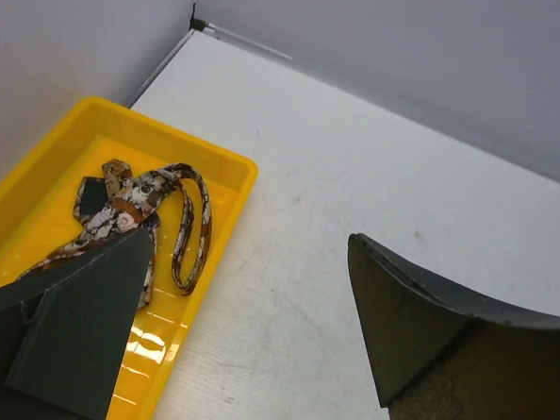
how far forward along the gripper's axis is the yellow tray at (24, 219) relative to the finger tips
The yellow tray at (24, 219): 6.6 inches.
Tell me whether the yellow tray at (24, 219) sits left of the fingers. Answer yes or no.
yes
